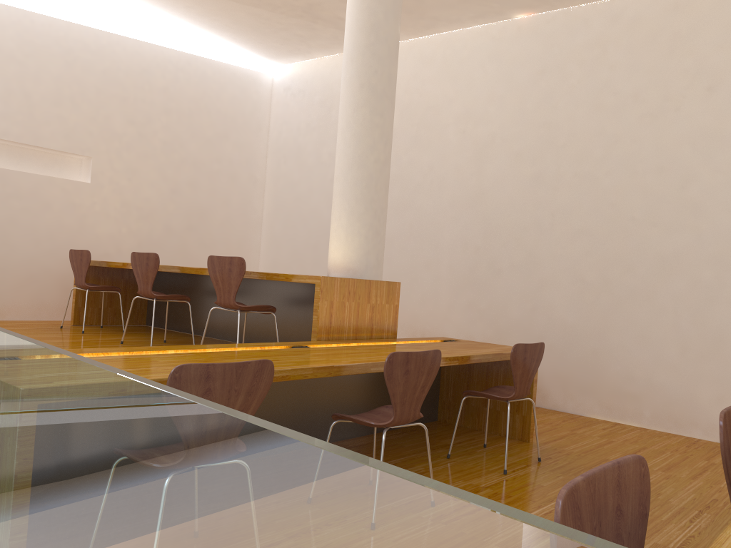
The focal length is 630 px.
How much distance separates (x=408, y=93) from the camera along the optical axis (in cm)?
659

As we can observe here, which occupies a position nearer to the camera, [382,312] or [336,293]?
[336,293]

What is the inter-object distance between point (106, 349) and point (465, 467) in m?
1.95

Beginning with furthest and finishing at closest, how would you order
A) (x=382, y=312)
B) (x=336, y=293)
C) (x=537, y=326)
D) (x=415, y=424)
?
(x=537, y=326) > (x=382, y=312) > (x=336, y=293) > (x=415, y=424)

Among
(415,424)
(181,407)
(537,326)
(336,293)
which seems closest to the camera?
(181,407)

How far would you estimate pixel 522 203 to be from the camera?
567cm

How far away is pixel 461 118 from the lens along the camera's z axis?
6.15 metres

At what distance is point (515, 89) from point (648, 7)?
4.06 ft

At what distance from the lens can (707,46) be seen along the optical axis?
4752 millimetres

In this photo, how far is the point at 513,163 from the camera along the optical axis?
226 inches

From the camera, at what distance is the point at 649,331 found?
4901mm

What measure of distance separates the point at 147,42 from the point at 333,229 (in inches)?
140

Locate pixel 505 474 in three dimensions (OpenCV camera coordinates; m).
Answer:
(0.74, 1.07, 3.36)

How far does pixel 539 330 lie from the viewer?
550 cm

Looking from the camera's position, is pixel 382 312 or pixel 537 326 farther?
pixel 537 326

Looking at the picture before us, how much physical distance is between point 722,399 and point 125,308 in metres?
5.17

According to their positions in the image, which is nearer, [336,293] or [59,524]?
[59,524]

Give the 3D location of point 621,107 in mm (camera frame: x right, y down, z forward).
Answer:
(2079, -1354, 5144)

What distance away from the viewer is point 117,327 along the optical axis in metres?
5.89

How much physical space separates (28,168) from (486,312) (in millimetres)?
4585

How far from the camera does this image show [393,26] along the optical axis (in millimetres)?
4760

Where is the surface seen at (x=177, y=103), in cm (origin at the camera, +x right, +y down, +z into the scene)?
(-209, -189, 703)

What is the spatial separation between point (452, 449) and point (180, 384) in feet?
7.83
